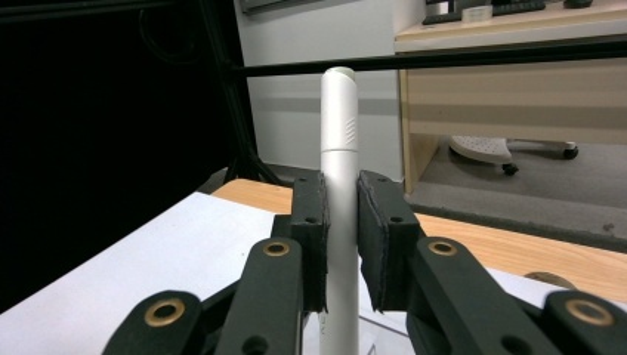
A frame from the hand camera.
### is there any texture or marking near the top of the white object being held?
yes, there's a patch of short slanted ridges on its side near the top.

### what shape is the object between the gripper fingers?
a long, slim cylinder

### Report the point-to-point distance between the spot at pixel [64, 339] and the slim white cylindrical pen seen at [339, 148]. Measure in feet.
1.4

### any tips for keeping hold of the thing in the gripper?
squeeze it evenly from both sides with a light but firm grip so it doesn't roll or slip.

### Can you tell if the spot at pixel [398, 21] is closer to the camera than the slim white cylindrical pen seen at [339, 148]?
no

